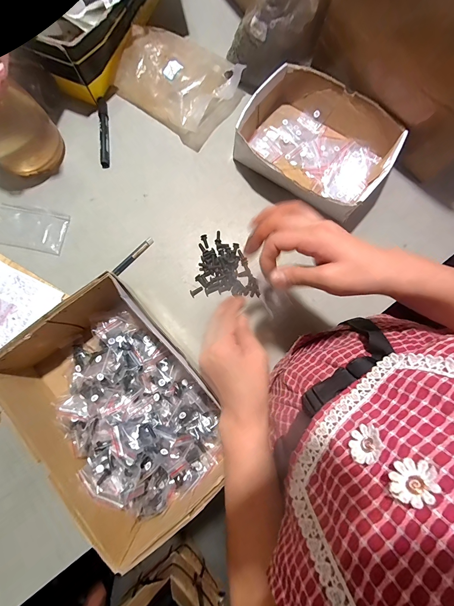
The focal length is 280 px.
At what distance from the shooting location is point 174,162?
1.677 feet

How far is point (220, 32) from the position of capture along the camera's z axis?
562 millimetres

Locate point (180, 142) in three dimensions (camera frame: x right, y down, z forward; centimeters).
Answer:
(-8.6, -29.7, 52.0)

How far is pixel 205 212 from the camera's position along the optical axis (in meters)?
0.49

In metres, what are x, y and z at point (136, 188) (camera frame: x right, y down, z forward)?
(-0.162, -0.206, 0.502)

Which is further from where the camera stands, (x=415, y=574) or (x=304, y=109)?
(x=304, y=109)

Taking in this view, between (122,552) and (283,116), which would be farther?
(283,116)

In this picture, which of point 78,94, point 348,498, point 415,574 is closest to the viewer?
point 415,574

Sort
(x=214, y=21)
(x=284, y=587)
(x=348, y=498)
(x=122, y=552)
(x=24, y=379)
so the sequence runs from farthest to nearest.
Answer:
(x=214, y=21)
(x=24, y=379)
(x=122, y=552)
(x=284, y=587)
(x=348, y=498)

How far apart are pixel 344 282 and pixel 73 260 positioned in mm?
431

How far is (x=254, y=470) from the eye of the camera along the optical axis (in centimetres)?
29.1

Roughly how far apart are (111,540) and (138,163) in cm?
56.6

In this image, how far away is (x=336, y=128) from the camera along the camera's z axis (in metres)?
0.52

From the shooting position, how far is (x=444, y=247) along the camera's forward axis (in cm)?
48.3

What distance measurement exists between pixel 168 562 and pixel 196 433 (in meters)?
0.95

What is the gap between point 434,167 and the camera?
481 mm

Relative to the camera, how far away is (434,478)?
0.16 m

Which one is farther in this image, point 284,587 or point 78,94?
point 78,94

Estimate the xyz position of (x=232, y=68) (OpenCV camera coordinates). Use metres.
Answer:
(0.009, -0.427, 0.511)

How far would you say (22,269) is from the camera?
18.38 inches

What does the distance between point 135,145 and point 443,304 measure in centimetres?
53.5

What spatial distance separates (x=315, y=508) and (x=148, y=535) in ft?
0.91

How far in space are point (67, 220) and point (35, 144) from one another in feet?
0.45
